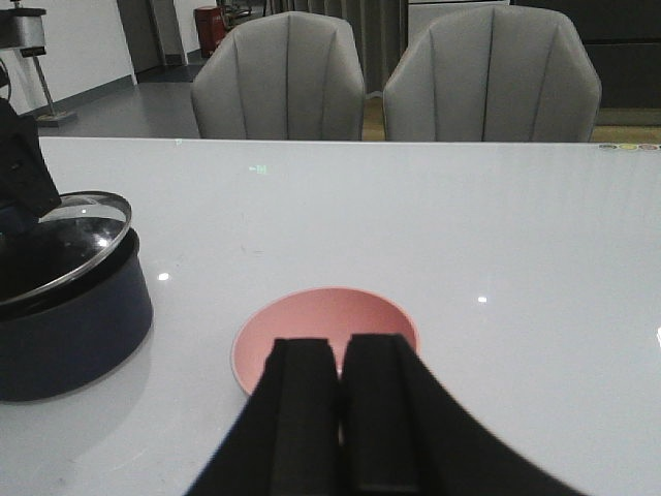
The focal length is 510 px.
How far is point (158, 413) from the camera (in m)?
0.400
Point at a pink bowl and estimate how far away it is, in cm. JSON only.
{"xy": [334, 314], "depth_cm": 42.9}
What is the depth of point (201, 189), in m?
0.788
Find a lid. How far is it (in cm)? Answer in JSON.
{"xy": [79, 233], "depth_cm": 44.6}
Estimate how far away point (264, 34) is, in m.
1.360
